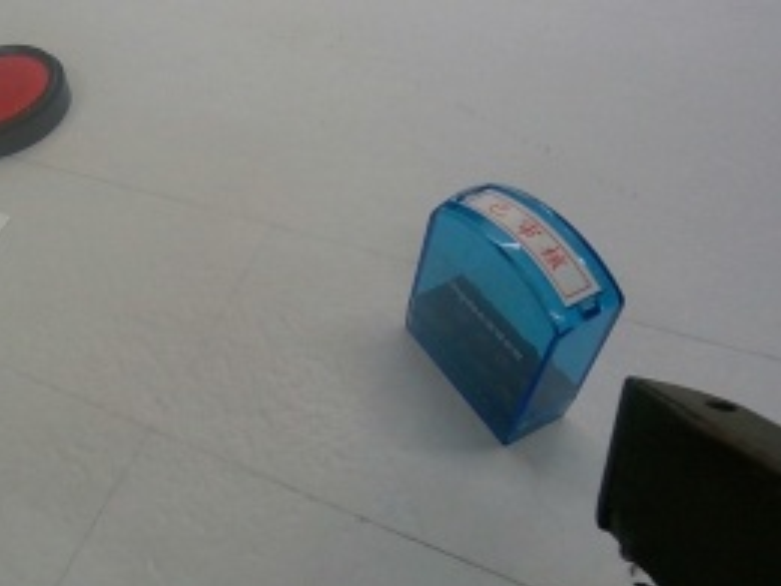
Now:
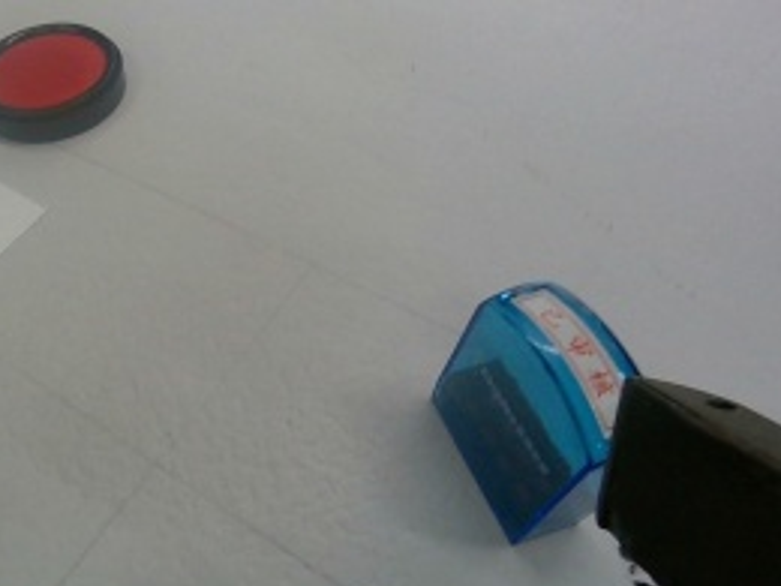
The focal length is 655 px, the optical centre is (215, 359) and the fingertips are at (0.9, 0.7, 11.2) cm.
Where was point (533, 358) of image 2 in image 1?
[489, 251]
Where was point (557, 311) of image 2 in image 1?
[502, 203]
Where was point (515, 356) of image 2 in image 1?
[475, 259]
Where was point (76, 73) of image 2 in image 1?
[22, 88]
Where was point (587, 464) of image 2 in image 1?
[553, 337]
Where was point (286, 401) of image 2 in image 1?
[268, 351]
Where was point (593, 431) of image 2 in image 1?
[554, 301]
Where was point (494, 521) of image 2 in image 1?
[482, 426]
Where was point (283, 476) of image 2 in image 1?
[276, 420]
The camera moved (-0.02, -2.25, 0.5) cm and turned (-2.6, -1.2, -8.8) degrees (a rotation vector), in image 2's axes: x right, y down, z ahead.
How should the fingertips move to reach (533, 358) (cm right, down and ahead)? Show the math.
Same point in image 1: (489, 251)
Lens distortion: small
With the camera's turn undone = (489, 251) rotated by (2.6, 1.2, 8.8) degrees = (523, 264)
Parallax in y = 264 - 358 = -94 px
Pixels from centre = 264 - 359 = -95 px
Depth = (focal length × move down - pixels from centre × move ahead) / parallax = (655 × (-2.25) - (-95) × 0.5) / (-94) = (-1473.75 - (-47.5)) / (-94) = -1426.25 / (-94) = 15.2 cm
Right of the camera = (x - centre x) × depth / focal length = (533 - 215) × 15.2 / 655 = 7.4 cm
Down from the camera = (y - centre y) × depth / focal length = (358 - 359) × 15.2 / 655 = 0.0 cm
Offset = (right, down, depth) - fingertips = (7.4, 0.0, 15.2) - (0.9, 0.7, 11.2) = (6.5, -0.7, 4.0) cm
If I closed now, would that point be between the fingertips? no
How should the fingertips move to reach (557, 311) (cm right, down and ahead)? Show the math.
Same point in image 1: (502, 203)
Lens distortion: small
With the camera's turn undone = (502, 203) rotated by (2.6, 1.2, 8.8) degrees = (545, 218)
Parallax in y = 218 - 311 = -93 px
Pixels from centre = 218 - 359 = -141 px
Depth = (focal length × move down - pixels from centre × move ahead) / parallax = (655 × (-2.25) - (-141) × 0.5) / (-93) = (-1473.75 - (-70.5)) / (-93) = -1403.25 / (-93) = 15.1 cm
Right of the camera = (x - centre x) × depth / focal length = (557 - 215) × 15.1 / 655 = 7.9 cm
Down from the camera = (y - centre y) × depth / focal length = (311 - 359) × 15.1 / 655 = -1.1 cm
Offset = (right, down, depth) - fingertips = (7.9, -1.1, 15.1) - (0.9, 0.7, 11.2) = (7.0, -1.8, 3.9) cm
If I closed now, would that point be between the fingertips? no
